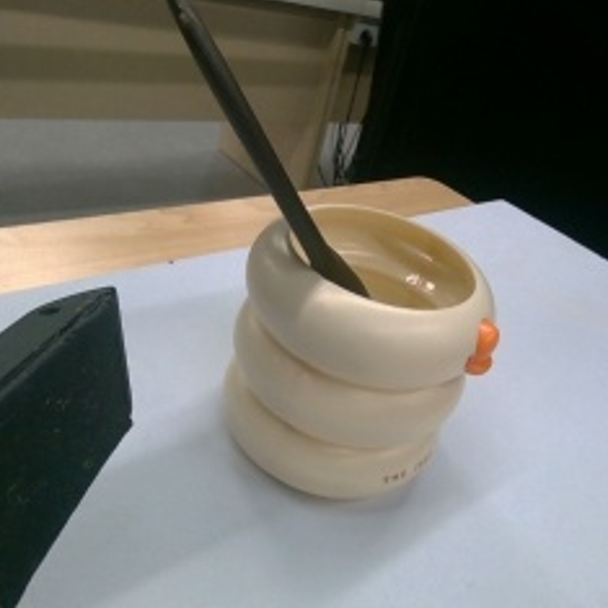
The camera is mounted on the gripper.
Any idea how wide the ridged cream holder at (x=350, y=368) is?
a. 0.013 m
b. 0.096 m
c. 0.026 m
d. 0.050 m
b.
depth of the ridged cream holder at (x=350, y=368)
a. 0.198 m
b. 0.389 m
a.
